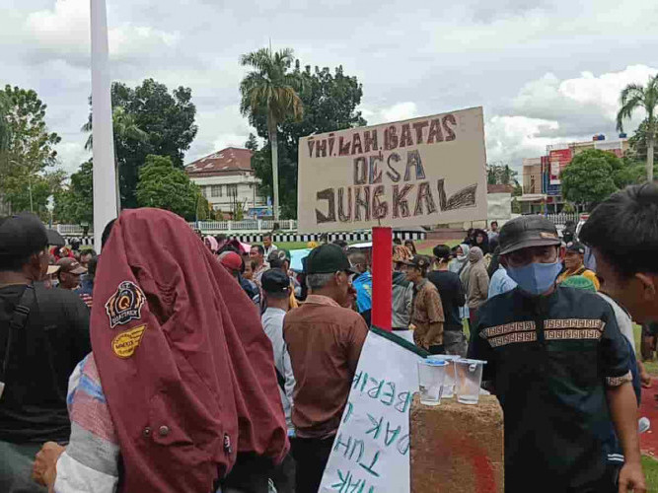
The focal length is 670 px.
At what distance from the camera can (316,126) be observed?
5125 centimetres

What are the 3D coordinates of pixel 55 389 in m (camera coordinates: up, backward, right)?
(-0.57, -2.66, -1.09)

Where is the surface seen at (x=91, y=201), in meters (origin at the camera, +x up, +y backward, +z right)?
(3.09, -46.14, -16.36)

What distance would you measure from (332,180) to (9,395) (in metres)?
2.67

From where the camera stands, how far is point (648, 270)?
65.0 inches

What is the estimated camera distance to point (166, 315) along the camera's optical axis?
68.1 inches

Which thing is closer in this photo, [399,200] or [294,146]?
[399,200]

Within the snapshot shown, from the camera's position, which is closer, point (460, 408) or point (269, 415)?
point (269, 415)

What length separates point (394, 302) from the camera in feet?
23.9

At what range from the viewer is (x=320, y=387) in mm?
3729

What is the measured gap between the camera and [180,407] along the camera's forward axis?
5.36 feet

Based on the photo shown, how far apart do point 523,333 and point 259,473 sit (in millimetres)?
1338

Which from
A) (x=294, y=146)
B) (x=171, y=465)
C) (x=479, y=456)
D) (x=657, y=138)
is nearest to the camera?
(x=171, y=465)

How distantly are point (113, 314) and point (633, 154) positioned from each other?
72.1m

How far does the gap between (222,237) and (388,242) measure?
34.6 ft

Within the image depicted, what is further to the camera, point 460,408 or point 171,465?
point 460,408

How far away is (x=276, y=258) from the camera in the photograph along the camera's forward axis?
9.77 metres

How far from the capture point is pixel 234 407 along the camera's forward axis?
5.83 feet

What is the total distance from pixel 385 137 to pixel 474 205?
0.80 metres

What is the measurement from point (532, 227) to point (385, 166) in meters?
1.73

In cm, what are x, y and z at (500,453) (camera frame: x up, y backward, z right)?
(-69, -225, 58)

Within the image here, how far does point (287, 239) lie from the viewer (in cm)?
3191

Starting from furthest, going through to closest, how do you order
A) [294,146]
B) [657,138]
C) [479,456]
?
[657,138] > [294,146] > [479,456]
